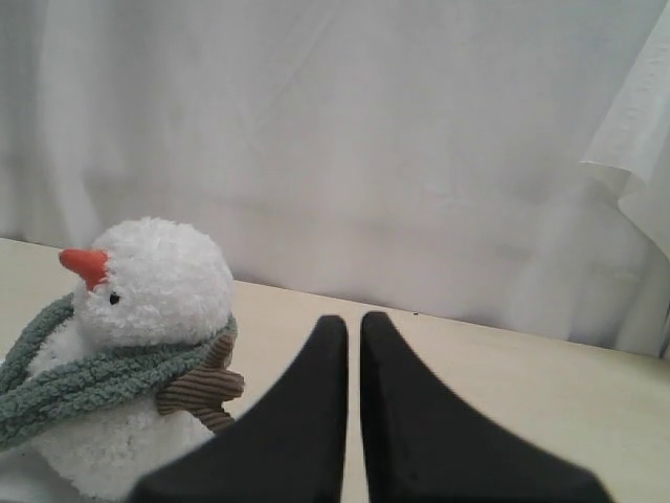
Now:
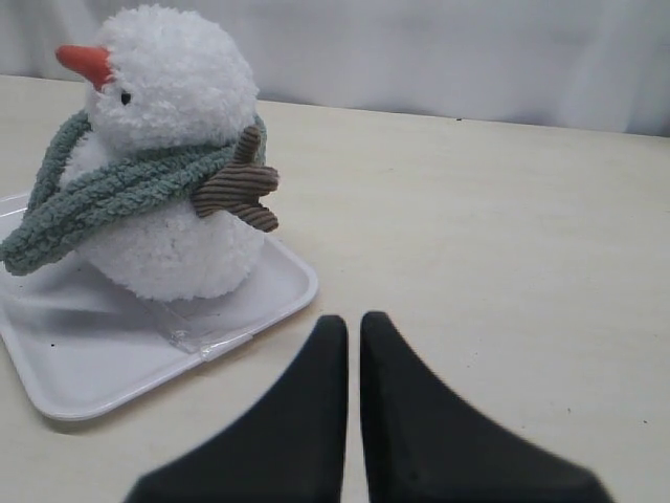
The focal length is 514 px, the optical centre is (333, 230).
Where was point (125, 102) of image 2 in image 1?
[112, 302]
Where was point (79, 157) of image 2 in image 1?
[54, 344]
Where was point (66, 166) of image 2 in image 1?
[39, 350]
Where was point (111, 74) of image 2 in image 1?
[105, 277]
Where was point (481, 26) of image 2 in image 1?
[436, 236]
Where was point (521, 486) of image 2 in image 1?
on the gripper
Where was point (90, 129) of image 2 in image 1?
[71, 317]
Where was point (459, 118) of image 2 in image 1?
[415, 313]
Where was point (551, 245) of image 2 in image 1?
hidden
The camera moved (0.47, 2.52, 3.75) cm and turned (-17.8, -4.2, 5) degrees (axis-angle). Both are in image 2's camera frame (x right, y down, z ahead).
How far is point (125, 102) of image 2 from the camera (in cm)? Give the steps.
Same point in image 1: (112, 302)
Lens distortion: small
With the camera's turn undone = (112, 302) rotated by (17.8, 4.2, -5) degrees = (156, 158)
Shift in y = 158 − 102 = 56 px
Pixels from centre = 158 − 230 = -72 px
Depth = (focal length × move down − pixels from centre × move ahead) / shift = (514 × 2.52 − (-72) × 3.75) / 56 = (1295.28 − (-270)) / 56 = 1565.28 / 56 = 28.0 cm
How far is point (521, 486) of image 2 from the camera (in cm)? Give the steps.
Same point in image 1: it moves with the camera, so can't triangulate
Depth by eye ≈ 5.2 cm
